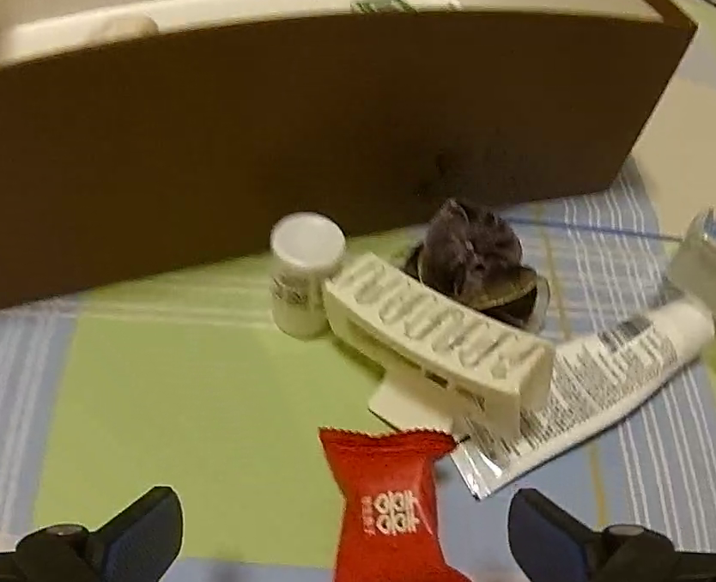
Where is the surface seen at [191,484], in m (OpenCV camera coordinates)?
(-0.061, 0.070, 0.221)

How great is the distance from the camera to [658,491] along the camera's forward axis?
9.44 inches

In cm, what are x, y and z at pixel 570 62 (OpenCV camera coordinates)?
(8.9, -9.8, 24.8)

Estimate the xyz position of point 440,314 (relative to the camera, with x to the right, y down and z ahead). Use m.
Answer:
(0.029, 0.008, 0.226)

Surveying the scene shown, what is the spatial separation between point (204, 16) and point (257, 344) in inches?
10.16

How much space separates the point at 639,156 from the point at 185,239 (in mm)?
280

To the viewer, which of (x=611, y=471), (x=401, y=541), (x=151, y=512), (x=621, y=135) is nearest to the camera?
(x=151, y=512)

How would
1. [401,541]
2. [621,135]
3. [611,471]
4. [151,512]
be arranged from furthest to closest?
[621,135]
[611,471]
[401,541]
[151,512]

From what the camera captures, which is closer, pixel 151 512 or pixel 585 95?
pixel 151 512

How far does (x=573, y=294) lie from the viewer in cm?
30.0

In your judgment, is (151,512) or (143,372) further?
(143,372)

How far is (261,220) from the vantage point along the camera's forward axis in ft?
0.885

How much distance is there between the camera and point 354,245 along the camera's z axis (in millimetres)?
301

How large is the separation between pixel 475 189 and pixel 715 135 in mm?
237

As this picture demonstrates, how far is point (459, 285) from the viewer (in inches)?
10.21

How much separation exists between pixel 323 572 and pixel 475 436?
0.078 meters

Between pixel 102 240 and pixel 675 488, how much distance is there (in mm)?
261

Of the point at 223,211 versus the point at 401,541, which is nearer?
the point at 401,541

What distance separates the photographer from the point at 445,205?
277 mm

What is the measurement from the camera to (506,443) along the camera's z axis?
9.36 inches

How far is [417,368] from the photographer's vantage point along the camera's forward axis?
228 millimetres

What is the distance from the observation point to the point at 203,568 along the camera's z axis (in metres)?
0.203

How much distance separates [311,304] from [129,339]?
7.9 centimetres
